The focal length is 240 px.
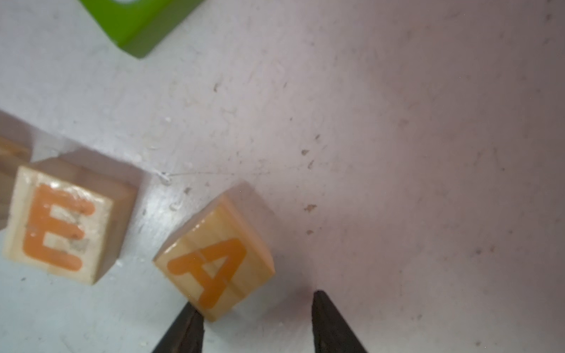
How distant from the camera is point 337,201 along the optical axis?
0.318ft

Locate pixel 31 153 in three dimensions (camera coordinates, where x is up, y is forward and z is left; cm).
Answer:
(0.7, 7.5, 8.7)

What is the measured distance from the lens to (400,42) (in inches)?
3.45

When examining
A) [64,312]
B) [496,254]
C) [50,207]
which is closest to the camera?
[50,207]

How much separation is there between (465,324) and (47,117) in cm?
18.9

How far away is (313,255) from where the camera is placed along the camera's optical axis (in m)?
0.10

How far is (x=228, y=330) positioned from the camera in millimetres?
102

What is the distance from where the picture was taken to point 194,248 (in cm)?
7.4

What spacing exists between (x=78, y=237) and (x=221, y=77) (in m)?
0.07

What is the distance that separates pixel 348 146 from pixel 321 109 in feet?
0.06

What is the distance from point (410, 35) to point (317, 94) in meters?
0.04

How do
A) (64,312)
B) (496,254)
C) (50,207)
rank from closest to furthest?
(50,207) → (64,312) → (496,254)

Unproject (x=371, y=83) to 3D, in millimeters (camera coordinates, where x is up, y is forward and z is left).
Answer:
(32, 89, -32)

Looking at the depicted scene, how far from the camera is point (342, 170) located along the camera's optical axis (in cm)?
9.4

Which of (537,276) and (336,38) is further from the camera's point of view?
(537,276)

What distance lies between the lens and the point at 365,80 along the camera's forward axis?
0.09 m

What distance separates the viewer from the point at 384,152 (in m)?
0.10

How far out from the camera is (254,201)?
92 millimetres

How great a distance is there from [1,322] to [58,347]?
0.077ft

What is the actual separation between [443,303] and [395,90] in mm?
92

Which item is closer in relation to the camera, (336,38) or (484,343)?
(336,38)

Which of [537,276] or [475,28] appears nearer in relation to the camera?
[475,28]

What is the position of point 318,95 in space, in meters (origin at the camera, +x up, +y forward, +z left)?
(0.028, 0.087, -0.013)
